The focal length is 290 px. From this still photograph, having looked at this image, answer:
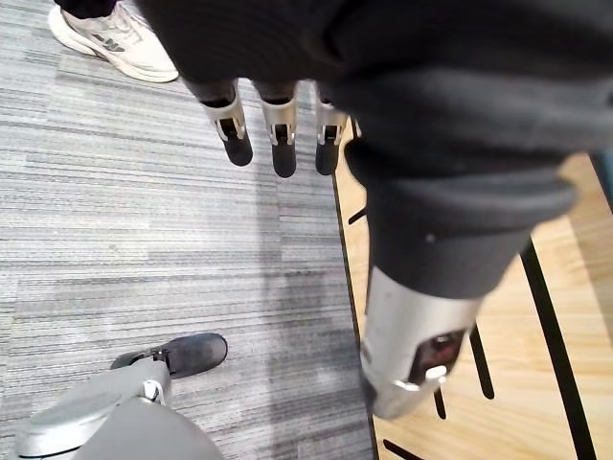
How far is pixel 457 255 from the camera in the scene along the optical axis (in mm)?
60

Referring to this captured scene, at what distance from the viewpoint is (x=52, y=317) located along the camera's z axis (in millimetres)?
522

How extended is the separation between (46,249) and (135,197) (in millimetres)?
180

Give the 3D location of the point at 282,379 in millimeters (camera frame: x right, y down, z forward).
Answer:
(-70, 304, 626)

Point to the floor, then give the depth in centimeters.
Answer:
(145,241), 61.2 centimeters

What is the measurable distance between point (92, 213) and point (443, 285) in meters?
0.720

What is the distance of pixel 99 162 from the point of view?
0.621 m

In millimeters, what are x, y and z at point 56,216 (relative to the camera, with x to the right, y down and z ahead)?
(-501, -43, 564)

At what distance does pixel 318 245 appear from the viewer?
29.77 inches

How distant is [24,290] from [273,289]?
453 millimetres

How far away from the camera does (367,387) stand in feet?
0.309

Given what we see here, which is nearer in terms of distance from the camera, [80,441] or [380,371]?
[380,371]

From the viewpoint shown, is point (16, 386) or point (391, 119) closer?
point (391, 119)

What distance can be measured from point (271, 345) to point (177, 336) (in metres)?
0.192

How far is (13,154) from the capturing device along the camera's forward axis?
0.565 meters

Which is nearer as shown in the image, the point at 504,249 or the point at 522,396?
the point at 504,249

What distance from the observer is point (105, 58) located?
68.0 centimetres

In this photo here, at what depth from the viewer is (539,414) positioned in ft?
1.030
